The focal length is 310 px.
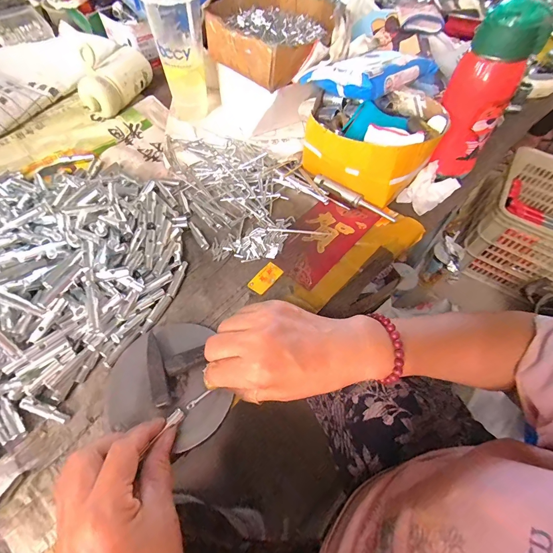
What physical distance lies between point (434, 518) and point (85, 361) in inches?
13.97

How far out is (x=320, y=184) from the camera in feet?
1.544

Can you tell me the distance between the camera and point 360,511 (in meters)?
0.355

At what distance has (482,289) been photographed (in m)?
1.081

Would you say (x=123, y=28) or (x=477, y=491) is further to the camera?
(x=123, y=28)

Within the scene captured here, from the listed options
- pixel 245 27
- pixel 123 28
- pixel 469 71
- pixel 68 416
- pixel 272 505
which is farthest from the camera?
pixel 272 505

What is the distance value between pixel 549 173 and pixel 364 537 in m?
1.239

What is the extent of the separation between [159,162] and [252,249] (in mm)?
242

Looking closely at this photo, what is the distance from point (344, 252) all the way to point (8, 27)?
36.22 inches

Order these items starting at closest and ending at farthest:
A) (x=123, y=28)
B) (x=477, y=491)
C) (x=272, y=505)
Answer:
1. (x=477, y=491)
2. (x=123, y=28)
3. (x=272, y=505)

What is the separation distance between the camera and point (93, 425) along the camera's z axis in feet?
0.981

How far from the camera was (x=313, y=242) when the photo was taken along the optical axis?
417 mm

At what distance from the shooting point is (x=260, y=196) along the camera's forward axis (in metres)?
0.454

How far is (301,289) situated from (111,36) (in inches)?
27.90

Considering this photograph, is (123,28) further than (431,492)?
Yes

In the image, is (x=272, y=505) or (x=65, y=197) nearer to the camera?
(x=65, y=197)

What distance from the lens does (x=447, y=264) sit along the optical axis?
2.942ft

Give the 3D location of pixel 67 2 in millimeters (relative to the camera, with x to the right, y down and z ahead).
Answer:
(-425, -557, 626)

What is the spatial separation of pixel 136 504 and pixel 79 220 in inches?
12.02

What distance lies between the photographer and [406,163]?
15.43 inches

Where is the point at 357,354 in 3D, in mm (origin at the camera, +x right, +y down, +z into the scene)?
(68, 65, 258)

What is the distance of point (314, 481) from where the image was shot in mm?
734

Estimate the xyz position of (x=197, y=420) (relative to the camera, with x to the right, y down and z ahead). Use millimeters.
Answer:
(-75, 137, 291)
